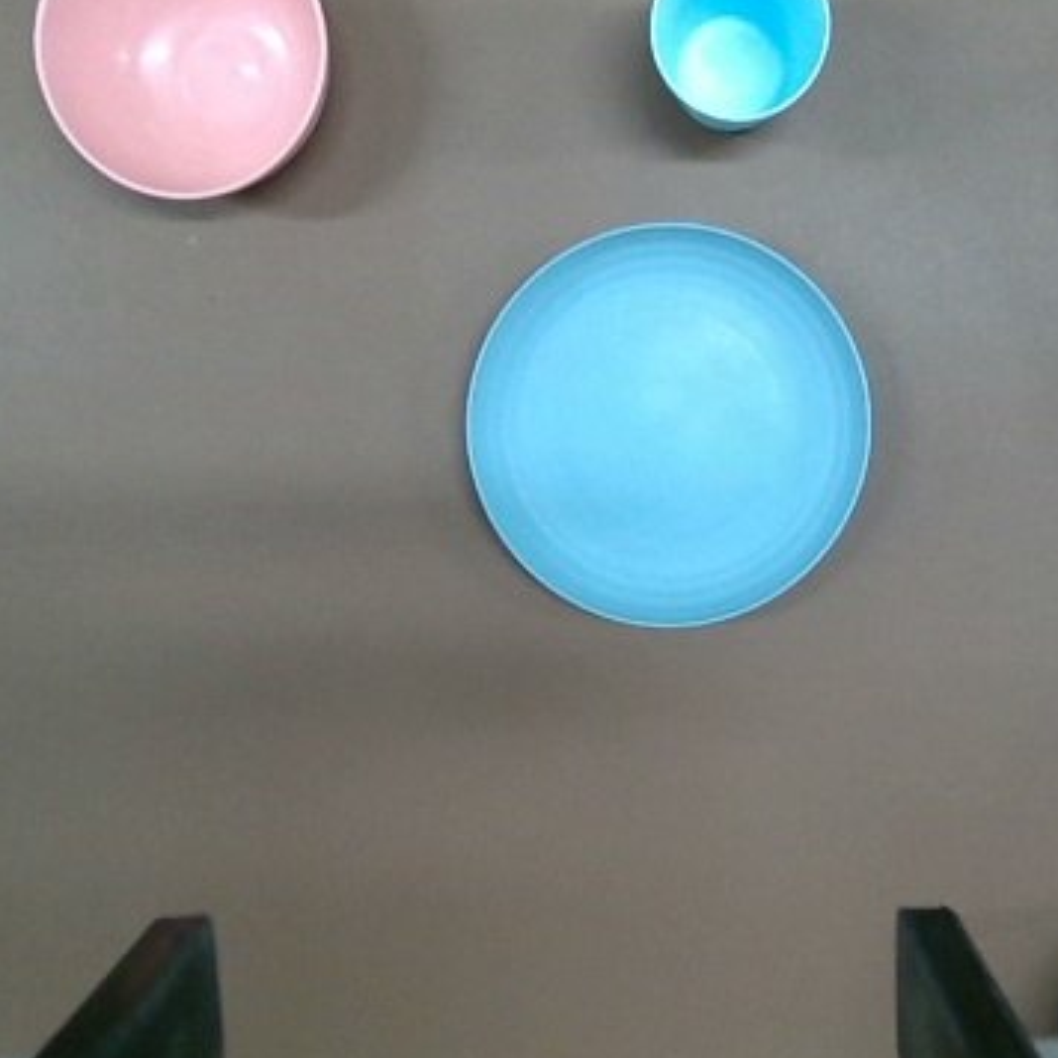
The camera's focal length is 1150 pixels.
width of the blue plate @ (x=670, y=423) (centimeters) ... 20.4
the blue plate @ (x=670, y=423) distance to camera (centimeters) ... 58.9
